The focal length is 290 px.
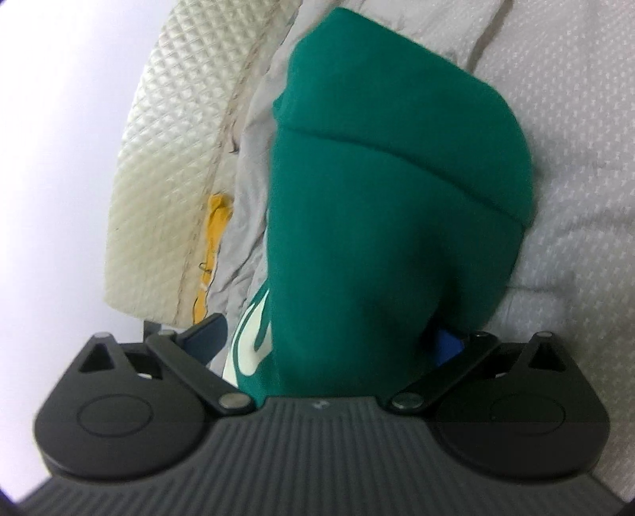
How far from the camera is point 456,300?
10.6 cm

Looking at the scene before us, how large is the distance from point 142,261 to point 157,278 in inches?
3.51

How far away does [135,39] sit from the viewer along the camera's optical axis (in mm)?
724

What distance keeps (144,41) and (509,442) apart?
1278 millimetres

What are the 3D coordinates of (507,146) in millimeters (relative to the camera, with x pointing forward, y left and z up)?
(99, -77, 42)

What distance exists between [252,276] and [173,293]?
1.943 feet

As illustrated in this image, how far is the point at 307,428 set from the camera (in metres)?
0.048

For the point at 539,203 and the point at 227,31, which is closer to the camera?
the point at 539,203

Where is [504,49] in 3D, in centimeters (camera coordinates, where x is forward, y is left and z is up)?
(12.2, -11.2, 12.1)

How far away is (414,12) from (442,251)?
10.62 inches

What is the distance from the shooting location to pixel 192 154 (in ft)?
2.933

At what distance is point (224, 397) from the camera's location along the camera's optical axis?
0.057 metres

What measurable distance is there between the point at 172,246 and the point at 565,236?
3.621ft

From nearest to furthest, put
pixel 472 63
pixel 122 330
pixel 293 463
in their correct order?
pixel 293 463 < pixel 472 63 < pixel 122 330

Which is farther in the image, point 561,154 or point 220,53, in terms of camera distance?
point 220,53

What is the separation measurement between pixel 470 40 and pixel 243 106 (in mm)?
867

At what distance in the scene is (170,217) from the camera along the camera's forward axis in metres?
0.942

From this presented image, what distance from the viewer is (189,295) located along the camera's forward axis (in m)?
1.052

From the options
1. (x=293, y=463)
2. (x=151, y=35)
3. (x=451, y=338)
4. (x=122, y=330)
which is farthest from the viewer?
(x=122, y=330)

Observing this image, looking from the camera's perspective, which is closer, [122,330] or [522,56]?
[522,56]

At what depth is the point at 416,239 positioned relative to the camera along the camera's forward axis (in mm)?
100

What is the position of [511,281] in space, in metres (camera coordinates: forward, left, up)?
(0.111, -0.085, -0.016)

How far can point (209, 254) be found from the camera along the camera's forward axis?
0.901 meters
